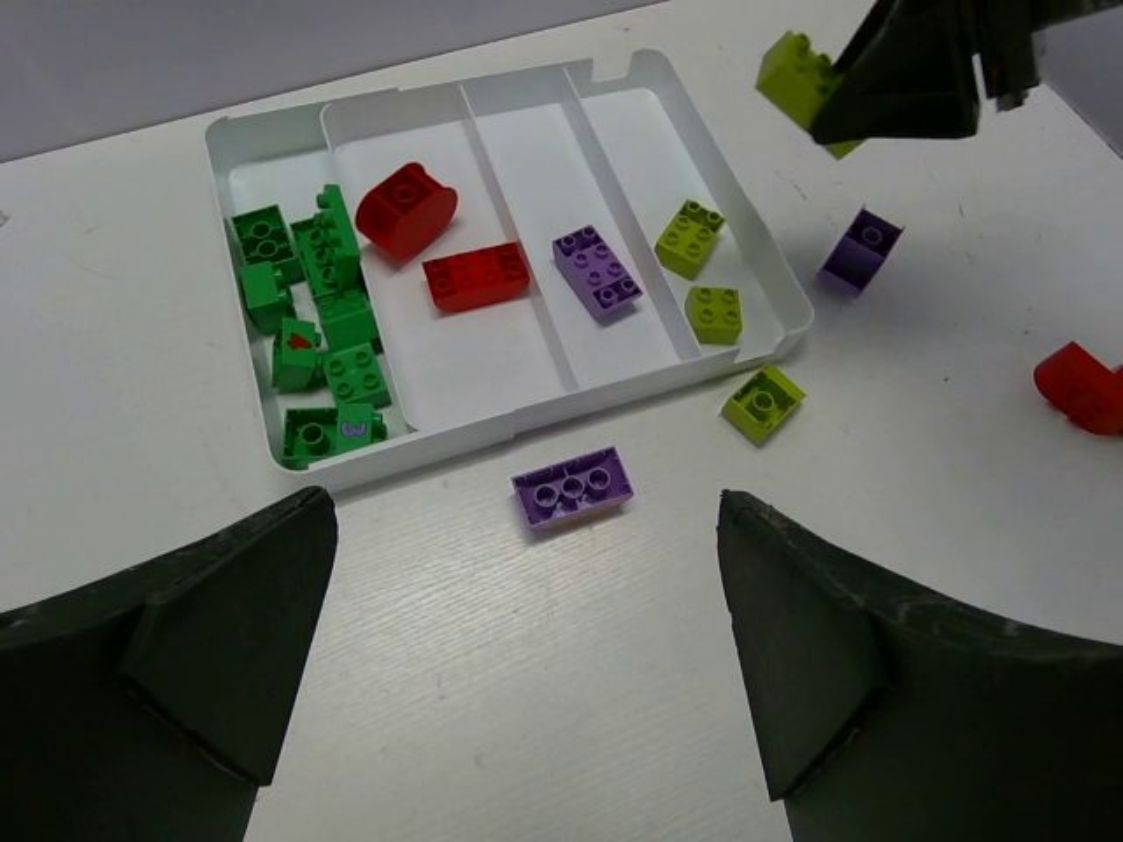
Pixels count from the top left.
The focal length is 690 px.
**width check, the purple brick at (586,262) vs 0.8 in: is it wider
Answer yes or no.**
Yes.

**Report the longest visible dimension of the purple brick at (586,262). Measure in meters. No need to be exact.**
0.06 m.

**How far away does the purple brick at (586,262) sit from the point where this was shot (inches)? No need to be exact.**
18 in.

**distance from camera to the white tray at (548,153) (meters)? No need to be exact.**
0.52 m.

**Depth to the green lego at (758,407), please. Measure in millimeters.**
422 mm.

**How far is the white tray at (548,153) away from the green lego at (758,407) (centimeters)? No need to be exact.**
25 cm.

